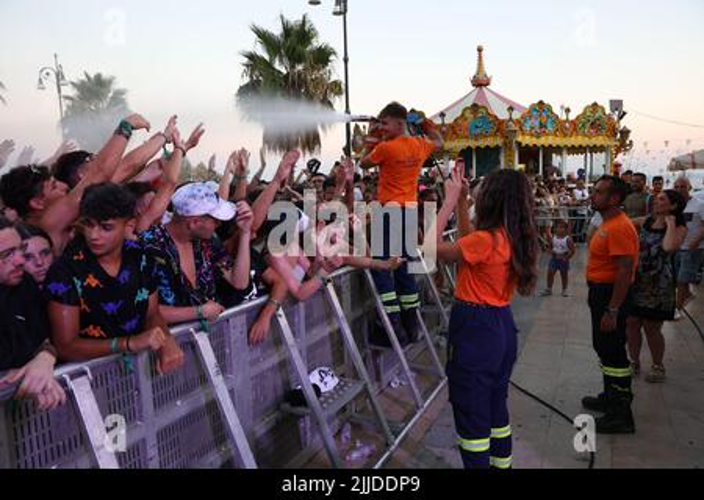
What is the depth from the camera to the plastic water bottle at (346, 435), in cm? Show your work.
Opposite edges: (345, 422), (345, 445)
Physical size across the line of sight ~ 17.6 cm
Size in pixels = 445 - 422 = 23 px
Focal length ~ 550 px
Distance from the camera = focal length * physical size / size in pixels = 550 * 17.6 / 23 = 420.9 cm
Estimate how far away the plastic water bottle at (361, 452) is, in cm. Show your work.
Opposite edges: (365, 442), (351, 463)
Physical size across the line of sight ~ 18.6 cm
Size in pixels = sqrt((365 - 351)**2 + (463 - 442)**2) = 25 px
Distance from the camera = focal length * physical size / size in pixels = 550 * 18.6 / 25 = 409.2 cm
